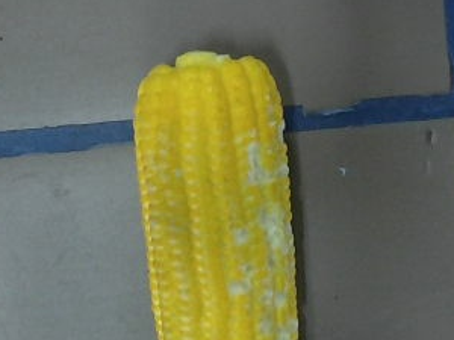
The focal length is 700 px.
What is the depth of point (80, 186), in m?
0.268
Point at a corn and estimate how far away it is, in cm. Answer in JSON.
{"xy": [209, 124], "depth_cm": 22.1}
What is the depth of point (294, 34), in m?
0.265
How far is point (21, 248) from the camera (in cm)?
26.9
